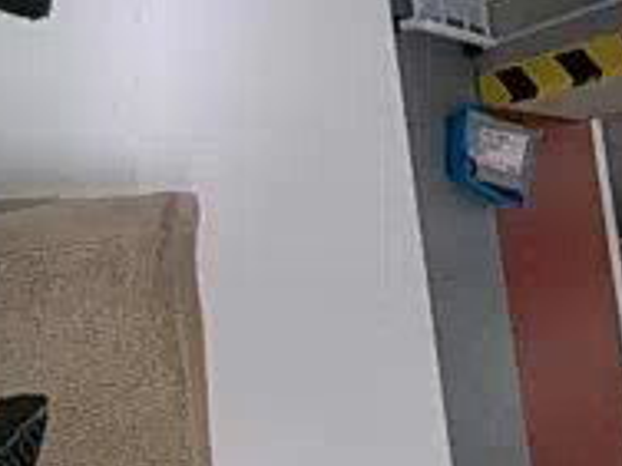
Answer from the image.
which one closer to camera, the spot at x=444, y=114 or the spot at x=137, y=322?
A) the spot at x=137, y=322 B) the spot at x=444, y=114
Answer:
A
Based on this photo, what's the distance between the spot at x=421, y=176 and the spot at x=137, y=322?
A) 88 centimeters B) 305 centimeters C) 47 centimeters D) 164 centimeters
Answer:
D
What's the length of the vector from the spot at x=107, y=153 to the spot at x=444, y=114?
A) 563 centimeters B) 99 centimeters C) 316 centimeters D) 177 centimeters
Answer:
D
